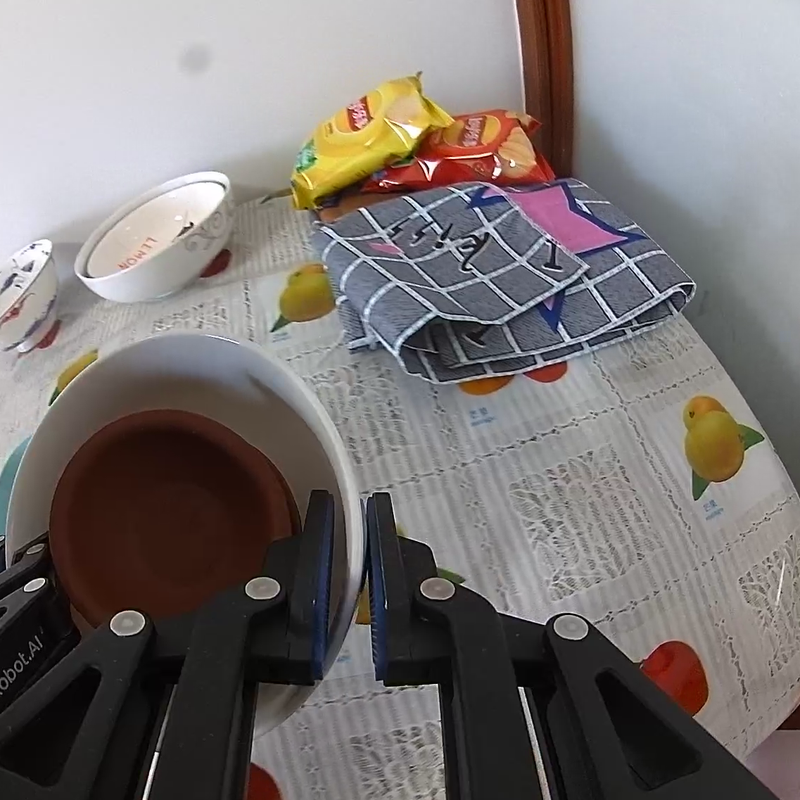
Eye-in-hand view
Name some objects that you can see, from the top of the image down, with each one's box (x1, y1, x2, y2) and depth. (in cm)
yellow snack bag: [291, 75, 452, 208]; 35.6 cm
red snack bag: [360, 109, 555, 193]; 35.2 cm
white bowl: [75, 172, 232, 303]; 47.7 cm
gray plaid folded cloth: [313, 179, 695, 382]; 29.9 cm
brown bowl: [49, 409, 298, 626]; 11.6 cm

